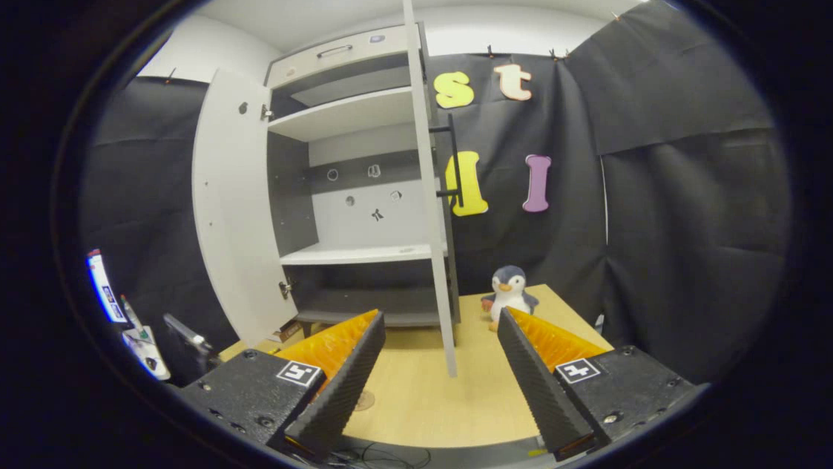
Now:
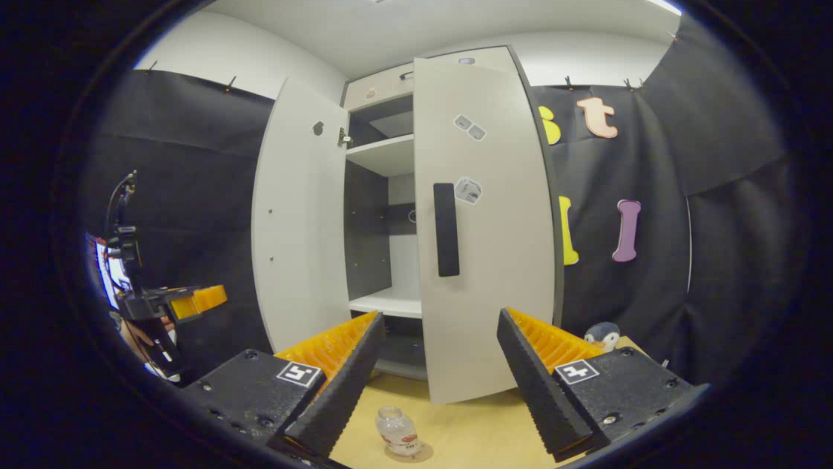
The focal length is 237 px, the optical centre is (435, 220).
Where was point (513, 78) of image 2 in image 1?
[415, 56]
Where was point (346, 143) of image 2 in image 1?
[268, 117]
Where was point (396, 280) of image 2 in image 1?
[322, 235]
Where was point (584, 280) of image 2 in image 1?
[495, 228]
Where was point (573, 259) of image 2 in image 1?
[483, 208]
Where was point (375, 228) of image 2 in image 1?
[298, 189]
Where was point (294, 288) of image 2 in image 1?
[233, 247]
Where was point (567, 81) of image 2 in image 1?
[489, 49]
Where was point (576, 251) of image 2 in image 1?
[486, 201]
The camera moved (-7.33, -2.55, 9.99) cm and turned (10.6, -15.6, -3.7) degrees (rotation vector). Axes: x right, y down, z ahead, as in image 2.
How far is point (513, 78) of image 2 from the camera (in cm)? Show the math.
In image 1: (415, 56)
Lens distortion: too large to triangulate
Estimated depth: about 45.3 cm
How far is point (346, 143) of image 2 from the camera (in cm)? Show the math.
In image 1: (268, 117)
Lens distortion: too large to triangulate
Estimated depth: about 59.1 cm
